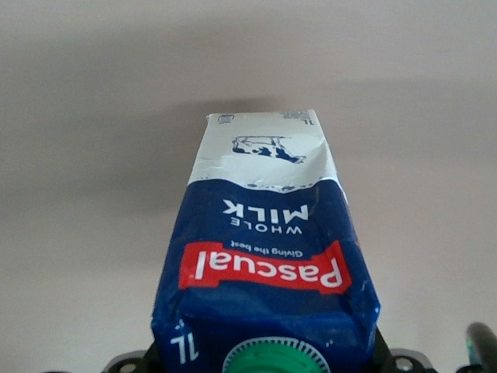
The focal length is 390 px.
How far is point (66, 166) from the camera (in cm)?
40.6
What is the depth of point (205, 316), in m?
0.105
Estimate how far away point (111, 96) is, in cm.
37.4
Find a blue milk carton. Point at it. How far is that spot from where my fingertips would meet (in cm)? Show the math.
Where the fingertips would meet: at (272, 322), depth ≈ 16.4 cm
Blue milk carton: at (263, 322), depth ≈ 10.4 cm
Ahead = object depth - fingertip depth = 10.4 - 16.4 = -6.0 cm
Right of the fingertips ≈ 0.1 cm
Down from the fingertips ≈ -2.2 cm
Total distance = √(ahead² + right² + down²) = √((-6.0)² + 0.1² + (-2.2)²) = 6.4 cm
